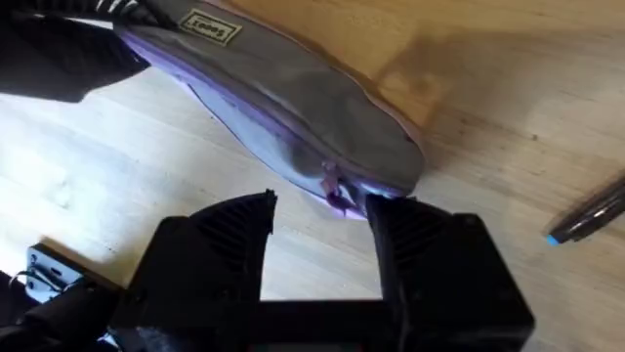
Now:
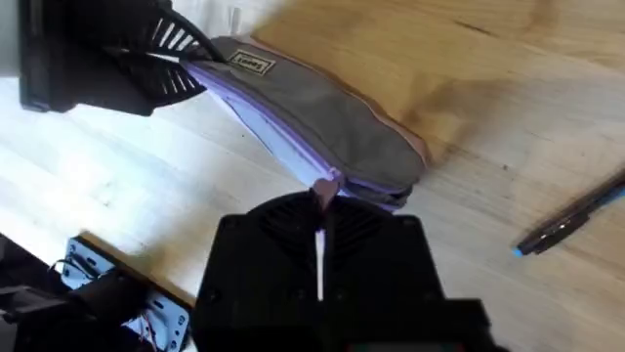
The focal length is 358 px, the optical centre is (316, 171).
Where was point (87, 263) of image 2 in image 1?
[52, 274]
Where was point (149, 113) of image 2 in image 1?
[80, 99]
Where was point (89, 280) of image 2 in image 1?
[56, 292]
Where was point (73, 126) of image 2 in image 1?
[13, 116]
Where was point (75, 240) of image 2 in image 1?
[36, 248]
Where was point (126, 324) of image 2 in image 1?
[102, 338]
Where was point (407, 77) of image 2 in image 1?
[408, 31]
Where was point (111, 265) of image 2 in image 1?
[79, 275]
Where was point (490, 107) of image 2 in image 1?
[515, 62]
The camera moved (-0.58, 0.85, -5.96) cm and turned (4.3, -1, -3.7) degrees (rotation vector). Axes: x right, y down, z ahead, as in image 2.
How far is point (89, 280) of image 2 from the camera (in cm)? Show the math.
Match in image 1: (56, 292)
Lens distortion: small
Without the rotation = (56, 292) rotated by (-4.3, 1, 3.7) degrees = (50, 304)
Parallax in x = 50 - 89 = -39 px
Pixels from centre = 50 - 316 = -266 px
Depth = (focal length * move right - pixels from centre * move ahead) / parallax = (358 * (-0.58) - (-266) * (-5.96)) / (-39) = (-207.64 - 1585.36) / (-39) = -1793 / (-39) = 46.0 cm
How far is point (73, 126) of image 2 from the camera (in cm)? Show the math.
Match in image 1: (13, 116)
Lens distortion: small
Without the rotation = (13, 116) rotated by (-4.3, 1, 3.7) degrees = (30, 125)
Parallax in x = 30 - 73 = -43 px
Pixels from centre = 30 - 316 = -286 px
Depth = (focal length * move right - pixels from centre * move ahead) / parallax = (358 * (-0.58) - (-286) * (-5.96)) / (-43) = (-207.64 - 1704.56) / (-43) = -1912.2 / (-43) = 44.5 cm
